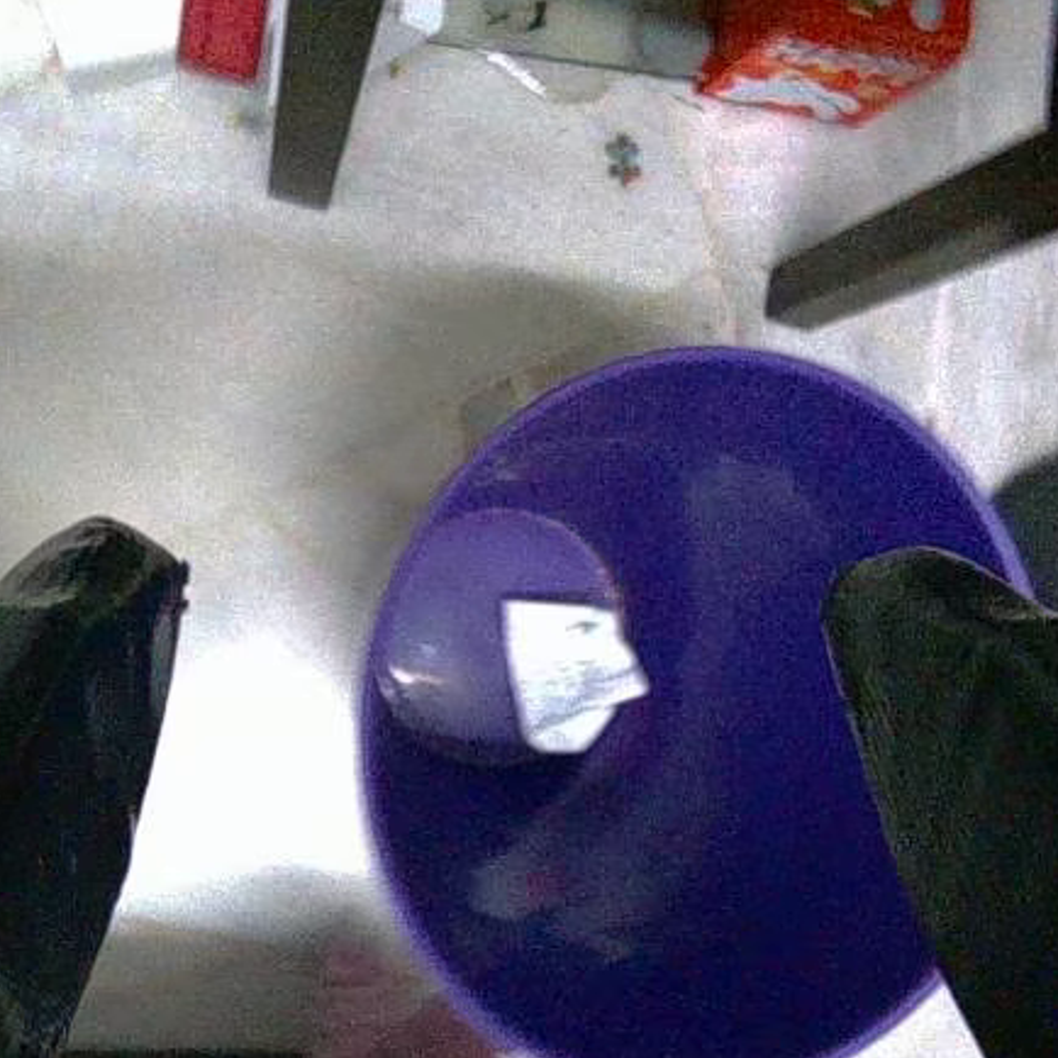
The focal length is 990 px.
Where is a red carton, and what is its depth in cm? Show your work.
Position in the image: (832, 18)
Opposite edges: (713, 40), (971, 40)
Apparent size = 971 − 713 = 258 px
Real size ≈ 13.9 cm
Depth = focal length × real size ÷ apparent size = 990 × 13.9 ÷ 258 = 53.3 cm
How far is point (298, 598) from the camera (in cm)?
60.2
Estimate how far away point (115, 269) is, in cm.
57.7
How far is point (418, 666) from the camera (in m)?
0.590
